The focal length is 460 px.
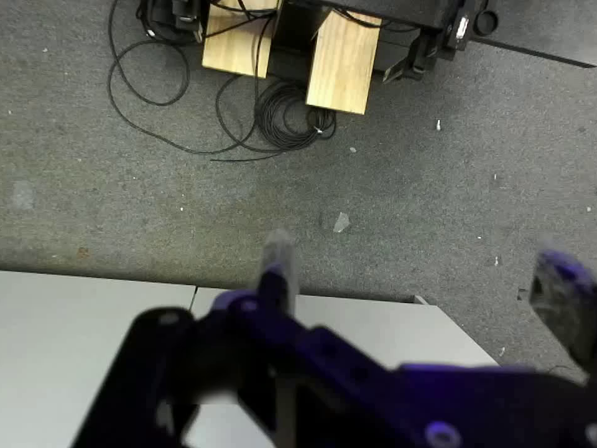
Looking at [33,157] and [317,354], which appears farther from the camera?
[33,157]

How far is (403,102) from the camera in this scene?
119.1 cm

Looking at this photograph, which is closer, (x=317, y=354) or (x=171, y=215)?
(x=317, y=354)

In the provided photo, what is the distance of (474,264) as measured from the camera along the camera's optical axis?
1.294m

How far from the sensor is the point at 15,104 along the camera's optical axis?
43.48 inches

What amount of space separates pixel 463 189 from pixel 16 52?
45.64 inches

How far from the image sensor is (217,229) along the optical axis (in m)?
1.202

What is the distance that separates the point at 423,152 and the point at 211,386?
1184 mm

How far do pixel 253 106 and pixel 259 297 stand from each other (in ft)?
3.558

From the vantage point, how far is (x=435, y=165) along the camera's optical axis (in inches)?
48.42

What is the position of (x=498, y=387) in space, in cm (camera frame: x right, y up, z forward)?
(4.0, -3.3, 8.9)

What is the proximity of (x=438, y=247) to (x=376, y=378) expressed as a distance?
4.104 feet

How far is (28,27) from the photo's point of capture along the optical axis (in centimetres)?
107.8

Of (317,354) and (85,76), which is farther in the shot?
(85,76)

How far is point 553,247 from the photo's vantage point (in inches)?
51.48

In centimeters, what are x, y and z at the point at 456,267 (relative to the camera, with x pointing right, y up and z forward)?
(45.5, -12.6, 129.0)

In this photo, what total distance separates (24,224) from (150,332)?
4.034ft

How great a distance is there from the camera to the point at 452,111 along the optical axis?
1209 mm

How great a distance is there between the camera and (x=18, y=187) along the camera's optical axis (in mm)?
1138

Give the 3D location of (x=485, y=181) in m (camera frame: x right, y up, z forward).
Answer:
(0.523, 0.119, 1.254)

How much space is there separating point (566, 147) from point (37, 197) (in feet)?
4.628
